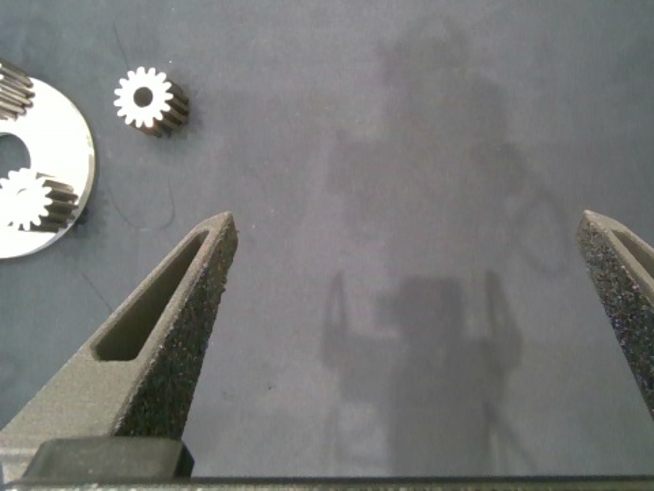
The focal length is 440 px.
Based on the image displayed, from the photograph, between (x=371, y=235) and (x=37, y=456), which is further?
(x=371, y=235)

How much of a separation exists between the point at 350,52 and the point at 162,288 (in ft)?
0.88

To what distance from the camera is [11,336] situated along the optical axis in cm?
34.9

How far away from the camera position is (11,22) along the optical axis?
36.8 centimetres

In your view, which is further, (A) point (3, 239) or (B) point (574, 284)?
(A) point (3, 239)

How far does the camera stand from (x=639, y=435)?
266 mm

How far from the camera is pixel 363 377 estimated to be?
11.83 inches

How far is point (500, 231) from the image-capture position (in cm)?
29.0

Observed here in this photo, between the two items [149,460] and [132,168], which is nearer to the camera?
[149,460]

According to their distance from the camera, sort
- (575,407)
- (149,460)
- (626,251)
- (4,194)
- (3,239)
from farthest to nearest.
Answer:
(3,239)
(4,194)
(575,407)
(626,251)
(149,460)

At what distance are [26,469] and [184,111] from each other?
30.3 centimetres

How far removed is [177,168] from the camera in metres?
0.34

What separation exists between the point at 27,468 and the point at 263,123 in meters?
0.29

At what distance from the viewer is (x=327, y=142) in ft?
1.04

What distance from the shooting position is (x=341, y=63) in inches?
12.51

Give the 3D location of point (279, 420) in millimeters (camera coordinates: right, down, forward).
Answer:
(-32, 121, 309)

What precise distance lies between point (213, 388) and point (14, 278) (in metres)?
0.17

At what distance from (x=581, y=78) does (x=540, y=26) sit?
4.6 centimetres

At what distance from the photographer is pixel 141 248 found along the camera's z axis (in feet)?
1.10

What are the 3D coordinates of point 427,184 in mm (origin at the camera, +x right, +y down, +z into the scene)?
(70, -42, 301)

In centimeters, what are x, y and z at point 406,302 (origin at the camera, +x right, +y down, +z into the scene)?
(5.5, 3.9, 29.9)

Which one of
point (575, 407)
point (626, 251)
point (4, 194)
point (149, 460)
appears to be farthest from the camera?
point (4, 194)

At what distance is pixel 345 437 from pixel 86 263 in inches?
8.92
